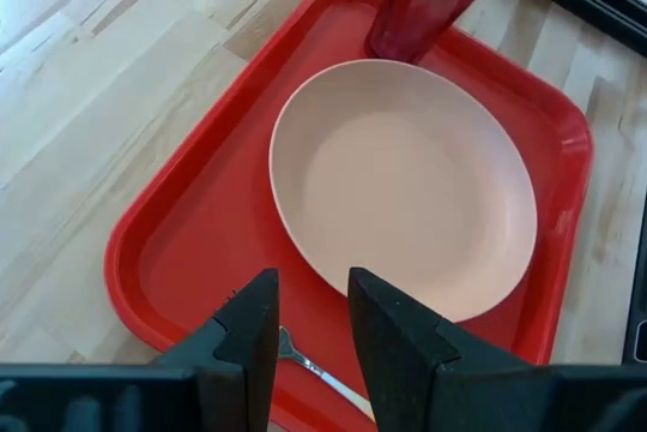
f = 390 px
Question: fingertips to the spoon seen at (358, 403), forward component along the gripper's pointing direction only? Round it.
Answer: 13 cm.

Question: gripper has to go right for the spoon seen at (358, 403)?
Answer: Yes.

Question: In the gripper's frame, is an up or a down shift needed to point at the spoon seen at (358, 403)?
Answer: Down.

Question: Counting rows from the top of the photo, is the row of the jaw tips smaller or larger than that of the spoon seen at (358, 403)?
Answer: Smaller.

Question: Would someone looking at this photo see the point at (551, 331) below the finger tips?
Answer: Yes.

